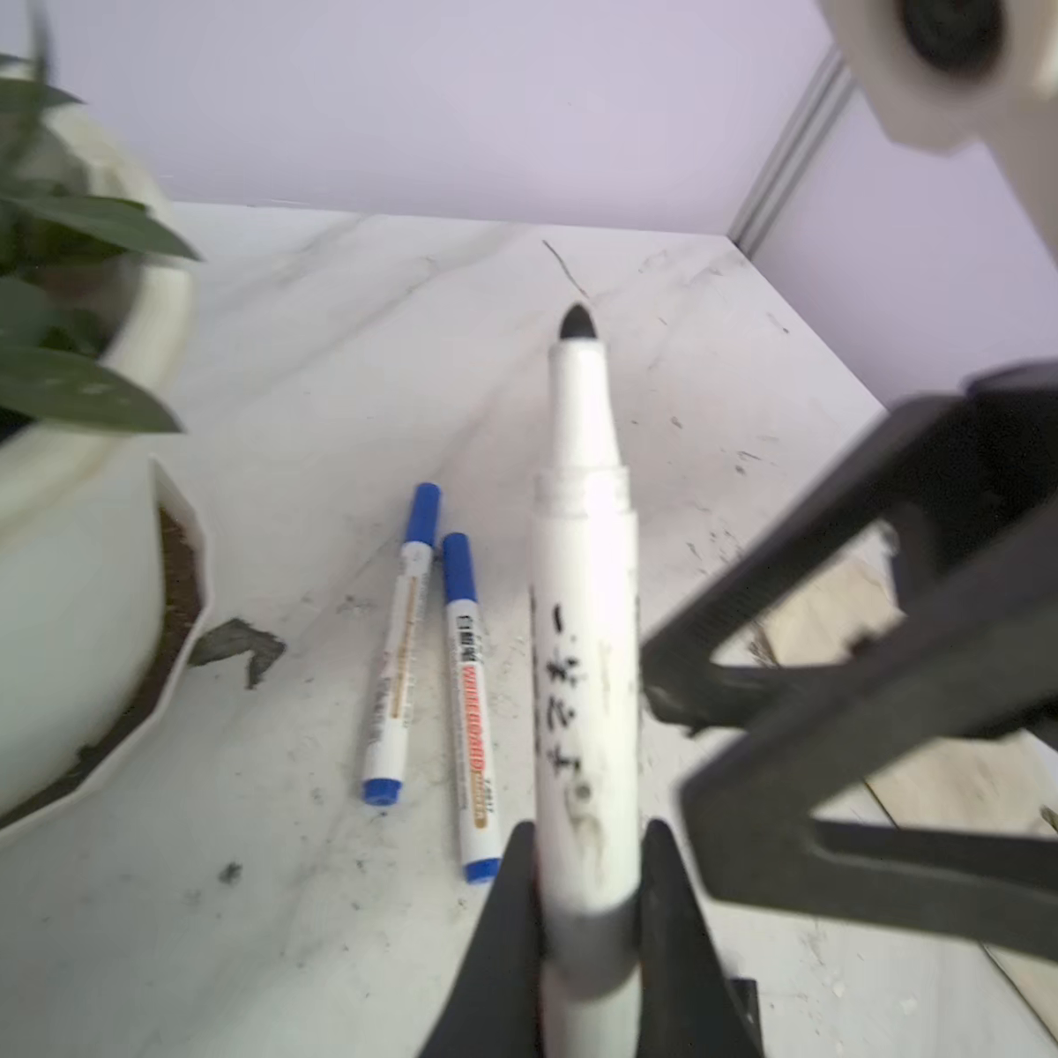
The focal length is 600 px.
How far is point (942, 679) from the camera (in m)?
0.07
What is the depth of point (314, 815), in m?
0.21
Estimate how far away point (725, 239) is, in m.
0.67
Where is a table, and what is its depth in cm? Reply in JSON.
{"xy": [313, 367], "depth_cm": 32.0}
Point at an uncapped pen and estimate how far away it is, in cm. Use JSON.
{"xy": [584, 587], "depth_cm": 6.5}
